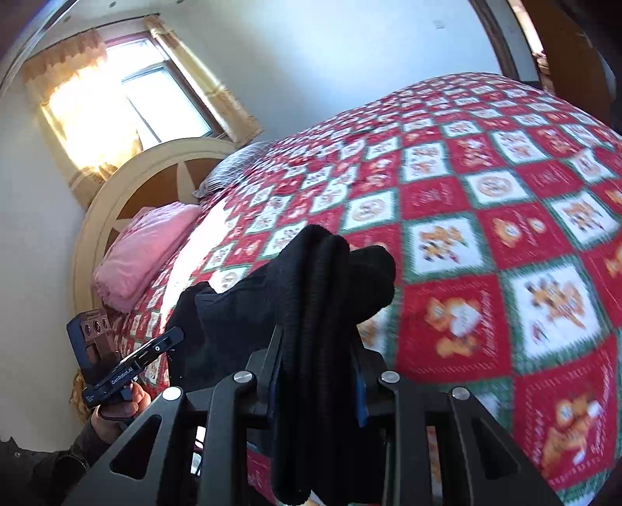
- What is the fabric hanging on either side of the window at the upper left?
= Yellowish curtains
- Say which is nearer to the lens: the spot at (323, 296) or the pink pillow at (144, 249).
= spot at (323, 296)
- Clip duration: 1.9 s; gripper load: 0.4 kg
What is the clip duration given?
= The clip duration is 1.9 s.
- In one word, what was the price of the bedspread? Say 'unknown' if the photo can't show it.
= Unknown
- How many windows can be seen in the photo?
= There is one window.
